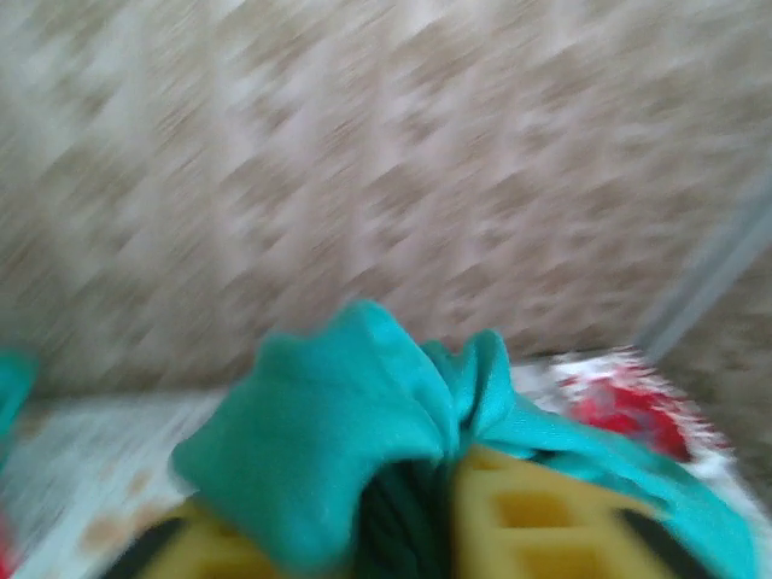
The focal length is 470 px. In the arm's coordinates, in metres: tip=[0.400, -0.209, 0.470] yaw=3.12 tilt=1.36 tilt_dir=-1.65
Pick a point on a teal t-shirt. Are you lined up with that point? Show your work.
Teal t-shirt: at (326, 411)
Spot straight below the gripper: (399, 462)
Error right in the picture ≈ -0.017 m
Error up in the picture ≈ -0.005 m, after correcting for the viewing angle (in raw pixels, the point is above the landing spot)
Picture right, in the arm's axes = (cos(yaw), sin(yaw)) = (cos(3.12), sin(3.12)) = (-1.000, 0.022)
Picture up, in the arm's axes = (-sin(yaw), cos(yaw)) = (-0.022, -1.000)
Move = error right · picture right + error up · picture up = -0.017 · (-1.000, 0.022) + (-0.005) · (-0.022, -1.000) = (0.017, 0.005) m
Target = tip + move = (0.400, -0.209) + (0.017, 0.005) = (0.417, -0.204) m
Length of the move = √(0.017² + 0.005²) = 0.018 m
Lined up (within 0.02 m)? 0.018 < 0.02, so yes
